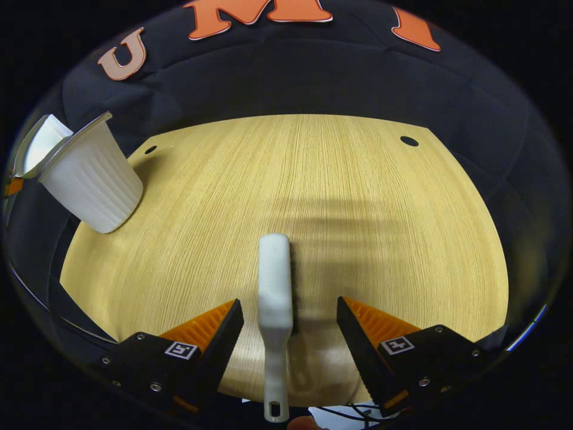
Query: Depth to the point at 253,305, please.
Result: 22.6 centimetres.
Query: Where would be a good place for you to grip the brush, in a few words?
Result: By its narrow handle
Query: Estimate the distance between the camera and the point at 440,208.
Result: 29.1 centimetres.
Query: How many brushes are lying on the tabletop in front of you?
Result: There is one brush on the tabletop.
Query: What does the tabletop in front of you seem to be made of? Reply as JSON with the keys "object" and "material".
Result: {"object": "tabletop", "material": "wood or wood-effect board"}
